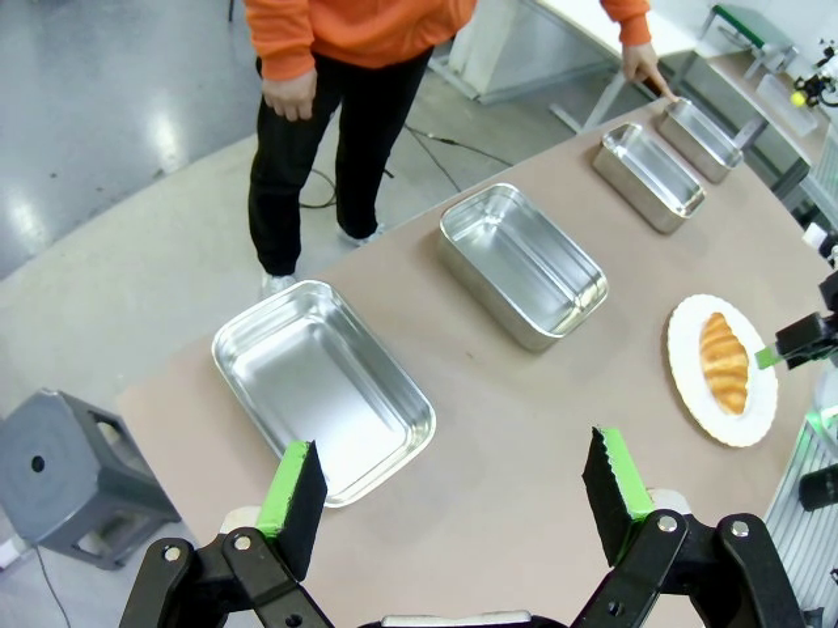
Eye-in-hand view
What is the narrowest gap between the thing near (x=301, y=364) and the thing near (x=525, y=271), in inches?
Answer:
5.0 inches
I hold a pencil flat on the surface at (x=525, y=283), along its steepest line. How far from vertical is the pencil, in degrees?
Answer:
90°
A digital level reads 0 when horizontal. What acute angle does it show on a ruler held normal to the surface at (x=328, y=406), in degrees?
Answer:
89°
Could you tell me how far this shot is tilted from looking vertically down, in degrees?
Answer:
30°
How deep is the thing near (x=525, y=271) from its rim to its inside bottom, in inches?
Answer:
2.0 inches
